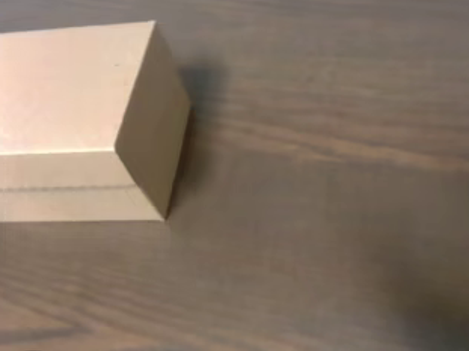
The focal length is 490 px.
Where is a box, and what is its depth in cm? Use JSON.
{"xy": [36, 130], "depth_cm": 33.9}
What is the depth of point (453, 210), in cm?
37.9
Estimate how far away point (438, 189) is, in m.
0.391
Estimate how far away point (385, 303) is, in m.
0.348
